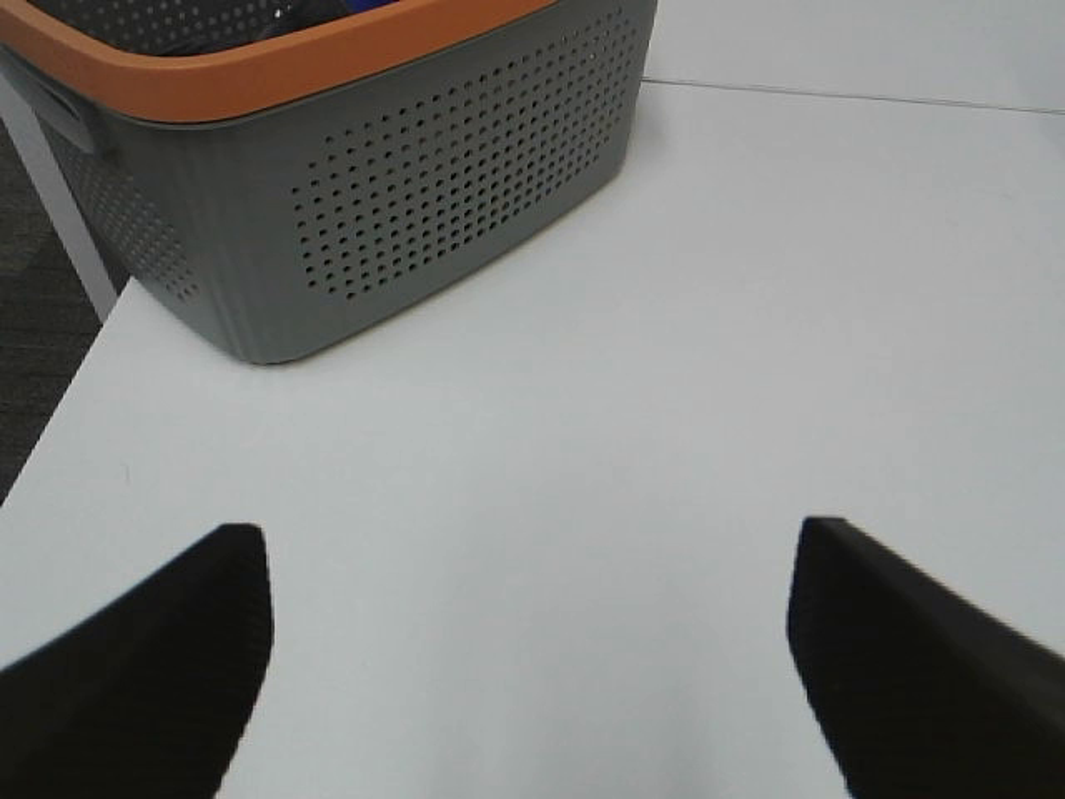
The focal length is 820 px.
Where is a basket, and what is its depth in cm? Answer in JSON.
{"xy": [433, 183], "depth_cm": 44.9}
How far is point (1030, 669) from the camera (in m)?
0.079
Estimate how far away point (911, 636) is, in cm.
8.9
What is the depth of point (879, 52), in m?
0.757
